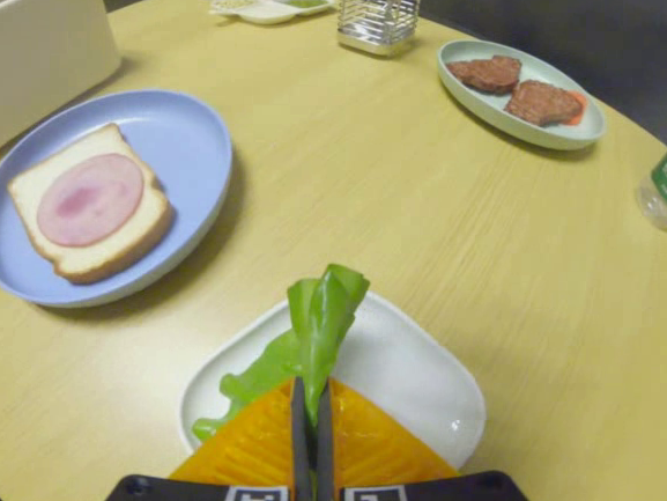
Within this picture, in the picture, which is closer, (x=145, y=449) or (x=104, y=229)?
(x=145, y=449)

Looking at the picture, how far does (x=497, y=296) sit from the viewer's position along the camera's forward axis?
234 mm

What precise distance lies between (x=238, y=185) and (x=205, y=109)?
0.244ft

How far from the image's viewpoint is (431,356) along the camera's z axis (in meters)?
0.199

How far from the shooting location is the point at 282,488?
69 mm

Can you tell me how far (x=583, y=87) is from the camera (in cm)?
48.4

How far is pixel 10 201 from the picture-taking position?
8.42 inches

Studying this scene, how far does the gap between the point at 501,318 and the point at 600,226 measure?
156mm

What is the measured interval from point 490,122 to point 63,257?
0.368m

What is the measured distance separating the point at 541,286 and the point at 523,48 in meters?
0.535

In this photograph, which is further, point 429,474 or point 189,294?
point 189,294

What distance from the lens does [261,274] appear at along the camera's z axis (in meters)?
0.229

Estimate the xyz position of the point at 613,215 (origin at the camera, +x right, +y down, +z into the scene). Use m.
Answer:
(0.263, -0.035, 0.284)

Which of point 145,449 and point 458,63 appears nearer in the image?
point 145,449

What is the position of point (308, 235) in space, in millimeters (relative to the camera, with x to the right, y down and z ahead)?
(-17, -11, 248)

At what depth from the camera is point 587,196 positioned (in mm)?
294

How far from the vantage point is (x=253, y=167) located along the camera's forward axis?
27.8cm

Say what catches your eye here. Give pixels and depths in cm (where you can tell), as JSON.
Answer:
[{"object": "blue plate", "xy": [182, 145], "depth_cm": 26.5}, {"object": "cream toaster", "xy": [14, 64]}, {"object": "white tray", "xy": [413, 376], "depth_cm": 19.3}, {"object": "leafy greens", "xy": [309, 336]}, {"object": "bread", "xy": [91, 203], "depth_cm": 21.3}]
